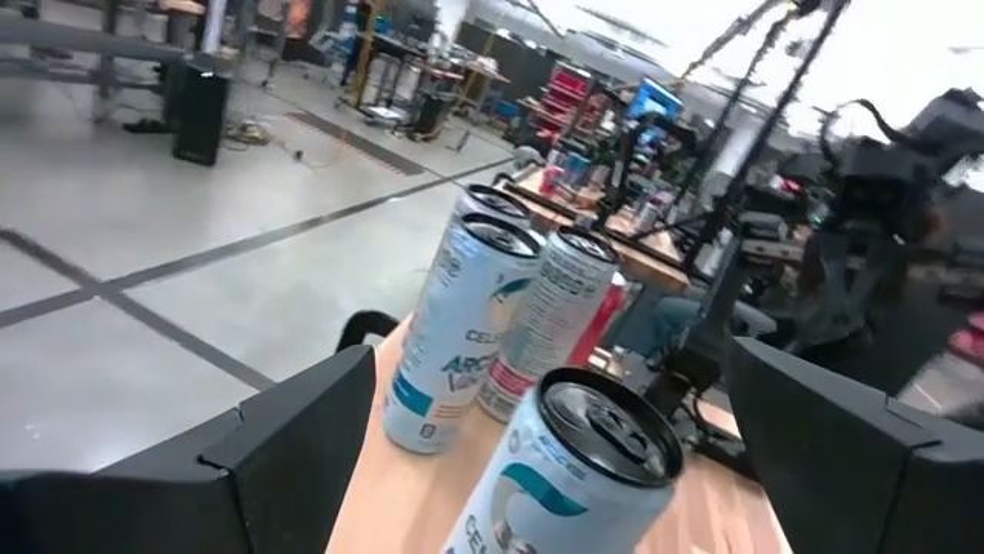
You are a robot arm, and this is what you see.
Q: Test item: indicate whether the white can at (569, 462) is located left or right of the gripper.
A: Right.
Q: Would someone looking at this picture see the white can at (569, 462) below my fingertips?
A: Yes.
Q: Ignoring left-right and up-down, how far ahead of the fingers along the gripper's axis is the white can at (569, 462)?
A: Around 2.5 centimetres.
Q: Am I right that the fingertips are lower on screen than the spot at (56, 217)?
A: Yes.
